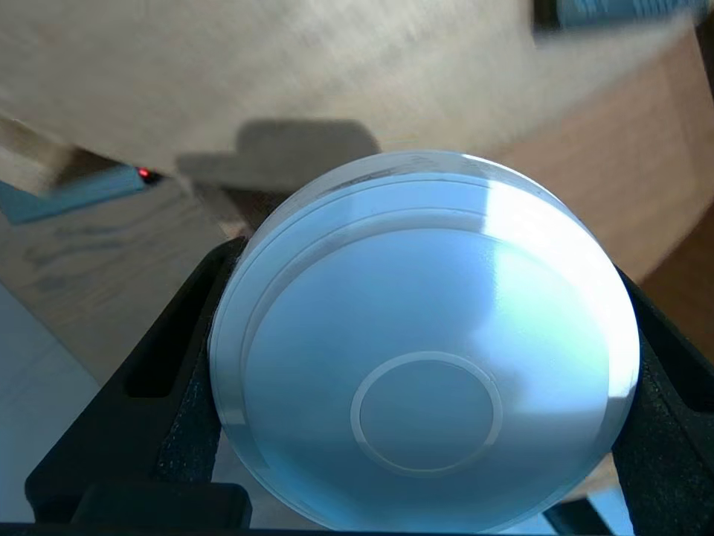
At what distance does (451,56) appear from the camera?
0.170 metres

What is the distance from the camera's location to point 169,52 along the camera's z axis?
0.173m

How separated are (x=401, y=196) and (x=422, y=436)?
0.134 ft

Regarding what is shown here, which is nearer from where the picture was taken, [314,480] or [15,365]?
[314,480]

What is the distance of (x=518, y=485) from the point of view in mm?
86

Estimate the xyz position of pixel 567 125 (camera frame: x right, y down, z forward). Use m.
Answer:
(0.119, -0.081, 0.273)

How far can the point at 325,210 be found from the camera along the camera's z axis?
2.92 inches

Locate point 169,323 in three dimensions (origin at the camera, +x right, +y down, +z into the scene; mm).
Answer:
(-34, 10, 90)

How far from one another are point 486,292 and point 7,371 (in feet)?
3.031

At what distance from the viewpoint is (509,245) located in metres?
0.072

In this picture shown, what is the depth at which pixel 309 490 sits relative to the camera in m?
0.090

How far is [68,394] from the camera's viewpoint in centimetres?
86.1

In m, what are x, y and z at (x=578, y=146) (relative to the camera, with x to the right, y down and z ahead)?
(0.127, -0.070, 0.276)

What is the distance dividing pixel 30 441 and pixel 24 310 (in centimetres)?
24.8

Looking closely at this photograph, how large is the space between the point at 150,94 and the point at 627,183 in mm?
257

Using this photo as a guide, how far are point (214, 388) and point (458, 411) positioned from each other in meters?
0.043

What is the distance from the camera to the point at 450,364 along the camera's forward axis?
0.078 m

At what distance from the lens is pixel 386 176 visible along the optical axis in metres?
0.073

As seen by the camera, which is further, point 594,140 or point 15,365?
point 15,365

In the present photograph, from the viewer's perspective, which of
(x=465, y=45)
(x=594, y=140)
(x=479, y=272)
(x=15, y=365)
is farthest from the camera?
(x=15, y=365)

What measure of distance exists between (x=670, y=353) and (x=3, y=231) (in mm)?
976

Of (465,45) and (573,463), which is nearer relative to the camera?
(573,463)

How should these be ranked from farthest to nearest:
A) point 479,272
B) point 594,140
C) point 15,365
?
point 15,365 → point 594,140 → point 479,272
